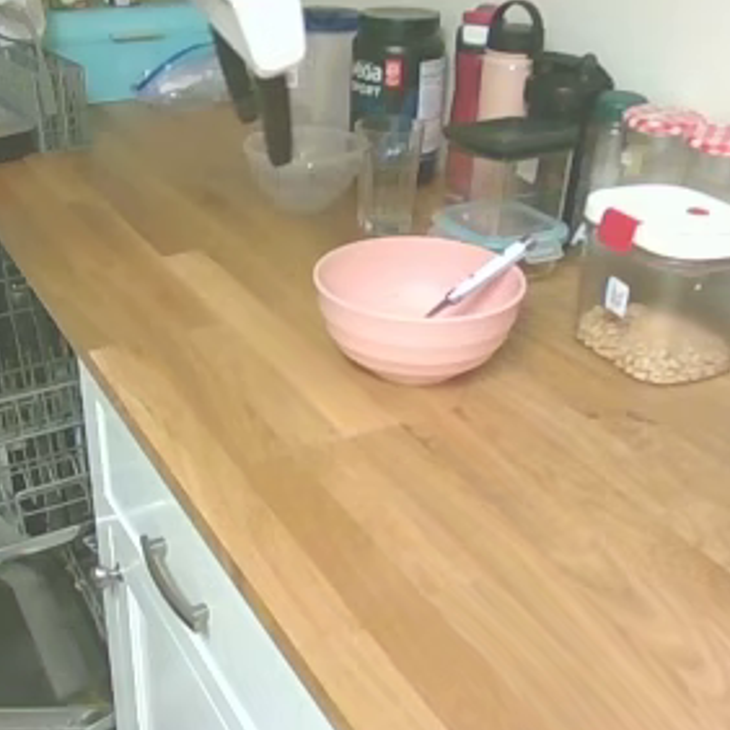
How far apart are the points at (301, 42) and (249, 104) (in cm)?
17.2
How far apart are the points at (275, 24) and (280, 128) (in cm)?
10.9
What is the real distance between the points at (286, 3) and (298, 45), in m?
0.030
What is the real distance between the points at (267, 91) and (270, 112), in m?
0.019
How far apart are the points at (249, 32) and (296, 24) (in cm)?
3.4
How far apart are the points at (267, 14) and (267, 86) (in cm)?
7.7
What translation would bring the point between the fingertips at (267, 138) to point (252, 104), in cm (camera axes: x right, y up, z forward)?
-1.4, 3.5, 2.2
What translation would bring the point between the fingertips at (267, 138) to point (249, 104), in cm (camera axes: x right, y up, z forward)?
-1.6, 3.5, 2.1
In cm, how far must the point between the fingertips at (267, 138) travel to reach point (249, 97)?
4.6
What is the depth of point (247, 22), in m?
0.682
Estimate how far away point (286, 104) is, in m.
0.772
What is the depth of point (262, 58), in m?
0.697
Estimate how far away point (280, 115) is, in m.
0.777
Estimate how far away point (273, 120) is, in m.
0.778
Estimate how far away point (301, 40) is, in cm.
69.9
